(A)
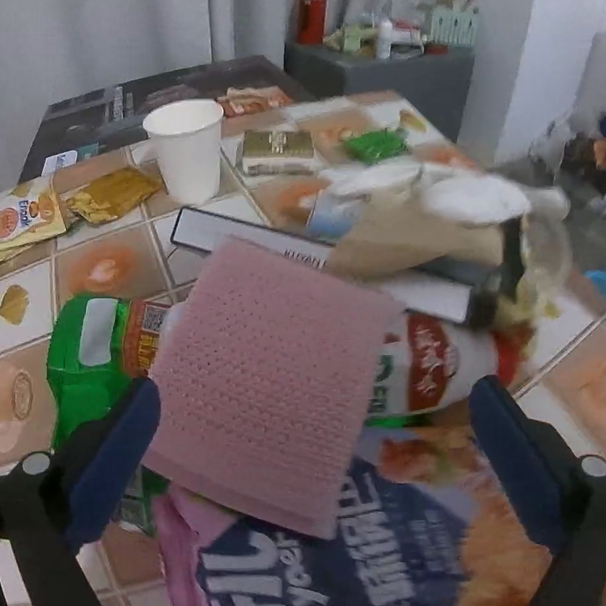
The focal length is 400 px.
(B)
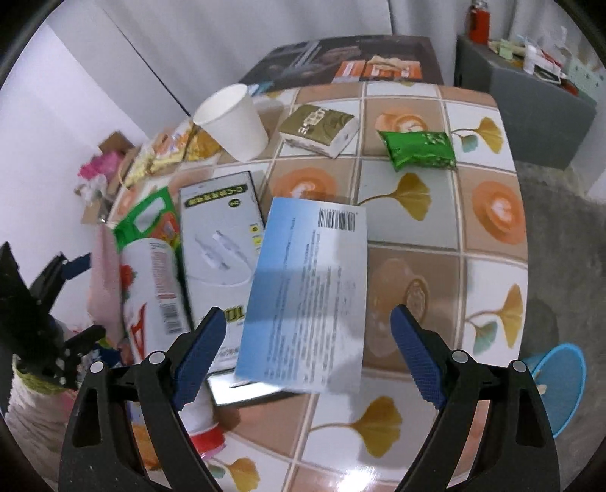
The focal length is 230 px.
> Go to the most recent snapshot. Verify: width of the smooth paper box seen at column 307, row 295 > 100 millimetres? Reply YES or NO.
NO
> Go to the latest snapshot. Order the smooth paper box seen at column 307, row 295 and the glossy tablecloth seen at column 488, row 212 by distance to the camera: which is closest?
the smooth paper box
